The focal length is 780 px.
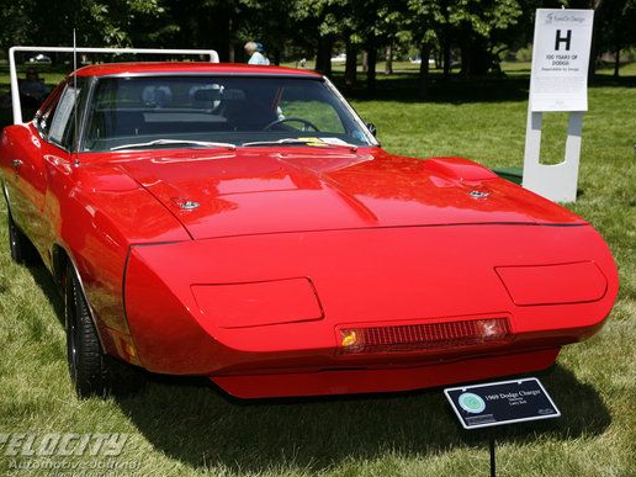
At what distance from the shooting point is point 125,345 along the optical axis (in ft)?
8.83

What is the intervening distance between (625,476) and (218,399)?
1674 mm

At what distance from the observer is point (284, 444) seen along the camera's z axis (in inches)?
119

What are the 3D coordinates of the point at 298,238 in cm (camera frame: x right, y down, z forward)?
(-7, 0, 268)

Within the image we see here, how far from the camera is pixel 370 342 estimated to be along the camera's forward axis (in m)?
2.45

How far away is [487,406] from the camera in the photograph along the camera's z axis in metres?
2.36

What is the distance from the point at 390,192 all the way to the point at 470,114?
747 inches

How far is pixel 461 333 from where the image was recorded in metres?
2.54

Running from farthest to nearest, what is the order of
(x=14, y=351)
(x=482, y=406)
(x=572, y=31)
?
(x=572, y=31) > (x=14, y=351) > (x=482, y=406)

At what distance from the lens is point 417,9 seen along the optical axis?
2424 centimetres

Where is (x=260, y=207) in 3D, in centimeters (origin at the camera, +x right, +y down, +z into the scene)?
(-21, -12, 292)

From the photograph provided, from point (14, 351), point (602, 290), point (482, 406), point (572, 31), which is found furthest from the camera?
point (572, 31)

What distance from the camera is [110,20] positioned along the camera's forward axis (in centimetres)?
1794

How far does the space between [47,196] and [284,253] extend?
165cm

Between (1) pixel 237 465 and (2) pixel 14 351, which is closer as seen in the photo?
(1) pixel 237 465

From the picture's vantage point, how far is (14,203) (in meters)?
4.96

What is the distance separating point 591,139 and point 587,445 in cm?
1305

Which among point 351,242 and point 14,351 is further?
point 14,351

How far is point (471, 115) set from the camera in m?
21.2

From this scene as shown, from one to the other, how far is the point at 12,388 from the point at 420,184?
2.04 metres

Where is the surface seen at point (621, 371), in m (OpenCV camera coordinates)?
(1.45, 0.64, 3.74)

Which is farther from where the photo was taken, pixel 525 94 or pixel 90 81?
pixel 525 94

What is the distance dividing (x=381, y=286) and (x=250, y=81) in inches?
84.0
